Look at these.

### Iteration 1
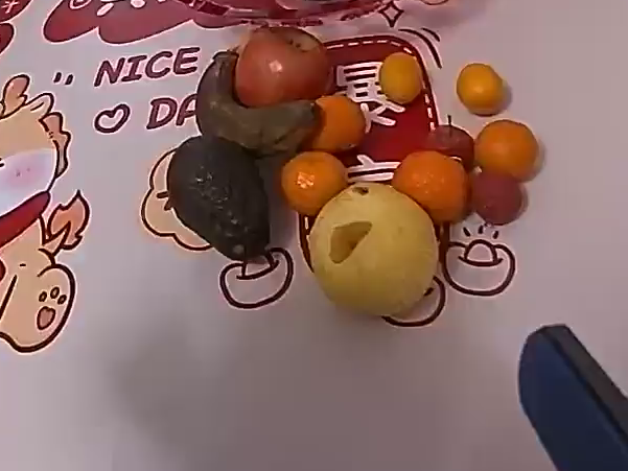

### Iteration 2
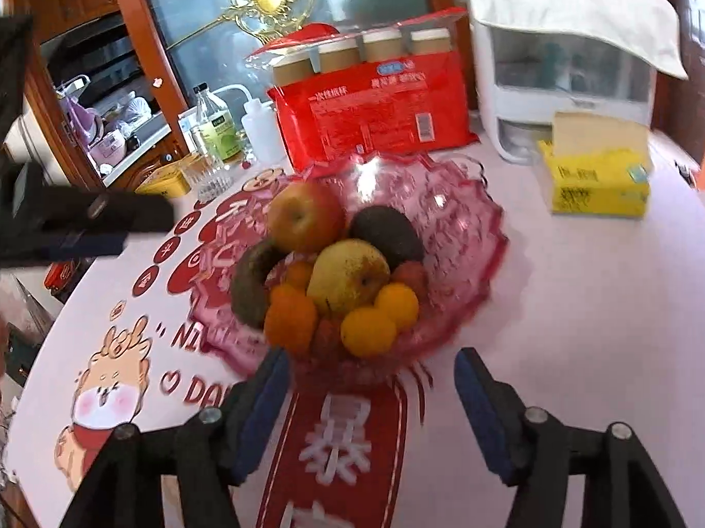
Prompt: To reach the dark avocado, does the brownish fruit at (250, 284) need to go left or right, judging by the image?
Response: right

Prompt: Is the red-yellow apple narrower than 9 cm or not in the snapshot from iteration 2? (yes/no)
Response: yes

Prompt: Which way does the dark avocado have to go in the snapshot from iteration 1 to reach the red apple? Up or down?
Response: up

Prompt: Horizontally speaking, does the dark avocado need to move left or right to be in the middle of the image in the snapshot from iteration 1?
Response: right

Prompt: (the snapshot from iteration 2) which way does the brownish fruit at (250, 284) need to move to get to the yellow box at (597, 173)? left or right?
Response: right

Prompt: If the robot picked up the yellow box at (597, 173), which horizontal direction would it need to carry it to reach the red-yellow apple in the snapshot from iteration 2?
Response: left

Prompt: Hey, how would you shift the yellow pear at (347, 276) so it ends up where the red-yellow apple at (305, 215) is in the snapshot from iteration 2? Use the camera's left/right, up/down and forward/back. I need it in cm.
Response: left 3.8, up 5.0, forward 3.1

